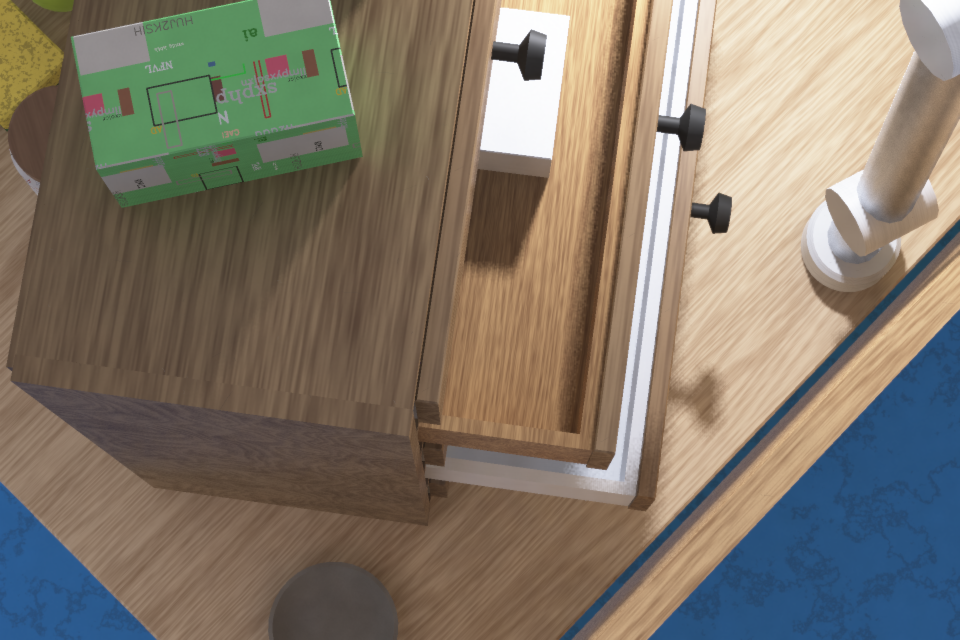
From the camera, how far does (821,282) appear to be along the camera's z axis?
1.513 metres

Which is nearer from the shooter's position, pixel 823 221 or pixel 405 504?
pixel 405 504

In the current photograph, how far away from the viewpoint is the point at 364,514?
146.4 cm

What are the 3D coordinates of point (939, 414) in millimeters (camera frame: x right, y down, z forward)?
(513, 106, 2324)

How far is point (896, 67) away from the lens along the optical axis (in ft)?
5.088

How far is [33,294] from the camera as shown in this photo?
3.385 ft

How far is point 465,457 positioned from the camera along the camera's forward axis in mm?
1385

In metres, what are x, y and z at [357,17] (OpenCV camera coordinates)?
(-0.062, -0.154, 1.060)

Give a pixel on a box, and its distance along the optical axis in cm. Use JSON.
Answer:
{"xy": [215, 98], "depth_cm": 97.4}

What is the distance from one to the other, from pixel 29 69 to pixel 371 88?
1.777 ft

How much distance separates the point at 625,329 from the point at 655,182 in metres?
0.301

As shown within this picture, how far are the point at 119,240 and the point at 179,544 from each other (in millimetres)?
488

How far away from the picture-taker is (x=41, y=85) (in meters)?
1.516

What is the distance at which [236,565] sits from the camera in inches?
58.20

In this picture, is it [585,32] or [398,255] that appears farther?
[585,32]

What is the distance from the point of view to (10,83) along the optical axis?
151.4 cm

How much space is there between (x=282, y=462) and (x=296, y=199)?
0.223 meters

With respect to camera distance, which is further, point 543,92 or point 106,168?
point 543,92
